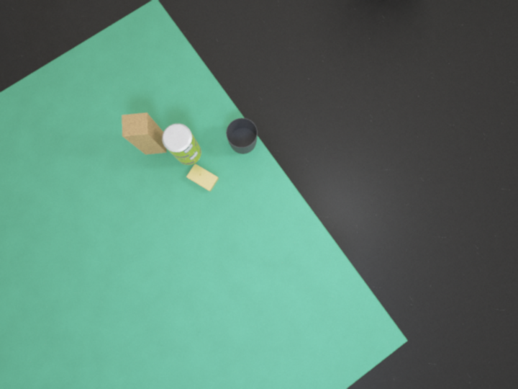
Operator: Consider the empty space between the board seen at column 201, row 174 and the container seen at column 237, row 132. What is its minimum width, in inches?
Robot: about 3.2 in
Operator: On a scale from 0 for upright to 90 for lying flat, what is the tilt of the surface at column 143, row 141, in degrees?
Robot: about 0°
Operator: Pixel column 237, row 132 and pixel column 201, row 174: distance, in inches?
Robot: about 5.7 in
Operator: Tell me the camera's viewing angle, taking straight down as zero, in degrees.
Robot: about 9°
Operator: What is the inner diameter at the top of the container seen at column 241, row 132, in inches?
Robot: about 2.9 in
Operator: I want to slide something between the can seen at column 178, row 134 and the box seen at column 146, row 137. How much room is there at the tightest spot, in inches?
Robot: about 1.0 in
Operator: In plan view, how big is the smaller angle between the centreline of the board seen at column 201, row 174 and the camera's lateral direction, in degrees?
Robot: about 31°
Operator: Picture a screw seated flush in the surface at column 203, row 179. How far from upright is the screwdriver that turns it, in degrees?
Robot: about 1°
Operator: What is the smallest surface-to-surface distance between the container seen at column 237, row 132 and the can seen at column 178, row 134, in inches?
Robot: about 2.9 in
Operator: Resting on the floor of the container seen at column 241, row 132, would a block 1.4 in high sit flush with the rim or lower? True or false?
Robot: true
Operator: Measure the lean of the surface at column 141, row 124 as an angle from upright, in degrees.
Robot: about 90°
